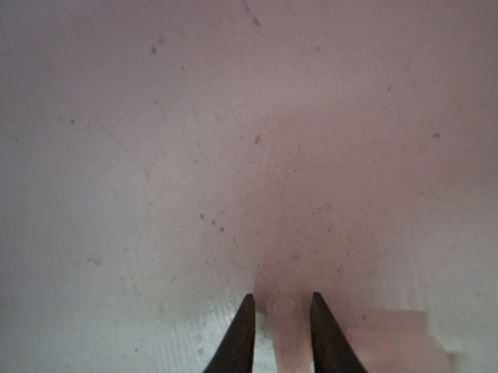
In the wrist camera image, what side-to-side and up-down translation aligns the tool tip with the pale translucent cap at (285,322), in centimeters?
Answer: right: 0.4, down: 1.1
